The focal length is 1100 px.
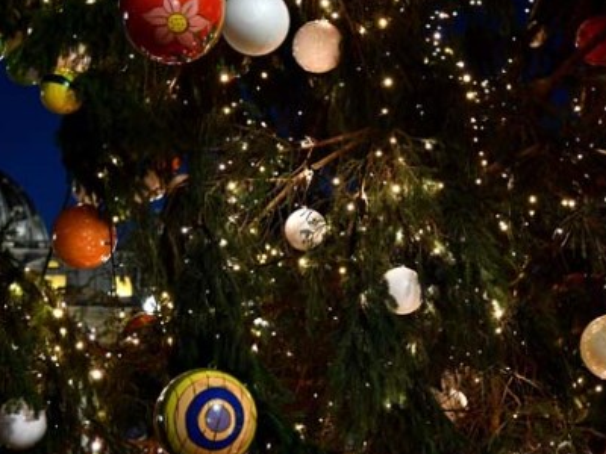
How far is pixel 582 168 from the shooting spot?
5.04 metres

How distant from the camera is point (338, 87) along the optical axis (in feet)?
15.3

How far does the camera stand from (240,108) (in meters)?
4.85

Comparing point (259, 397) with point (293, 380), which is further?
point (293, 380)

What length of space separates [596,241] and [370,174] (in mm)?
986

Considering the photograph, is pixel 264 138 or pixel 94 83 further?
pixel 264 138

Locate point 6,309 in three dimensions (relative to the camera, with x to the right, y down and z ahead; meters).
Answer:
(-0.98, 0.27, 3.65)

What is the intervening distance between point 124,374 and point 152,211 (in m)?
1.18

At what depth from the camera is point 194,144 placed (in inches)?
146

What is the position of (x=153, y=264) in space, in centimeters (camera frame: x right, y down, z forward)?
(-50, 13, 373)

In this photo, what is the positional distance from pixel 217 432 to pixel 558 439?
1.95 meters

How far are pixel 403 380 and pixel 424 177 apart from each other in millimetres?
836

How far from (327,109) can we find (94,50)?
1.75 meters

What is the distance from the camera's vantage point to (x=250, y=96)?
16.9 ft

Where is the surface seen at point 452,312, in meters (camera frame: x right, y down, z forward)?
(0.60, 0.34, 4.36)

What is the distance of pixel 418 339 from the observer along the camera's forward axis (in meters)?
4.33

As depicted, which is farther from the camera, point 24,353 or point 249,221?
point 249,221

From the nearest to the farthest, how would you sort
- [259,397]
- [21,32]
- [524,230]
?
[259,397]
[21,32]
[524,230]

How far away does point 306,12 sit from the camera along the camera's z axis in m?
4.55

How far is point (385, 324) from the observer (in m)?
4.07

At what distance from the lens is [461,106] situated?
478cm

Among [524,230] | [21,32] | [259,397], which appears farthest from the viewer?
[524,230]

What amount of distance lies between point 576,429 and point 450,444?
1.83ft
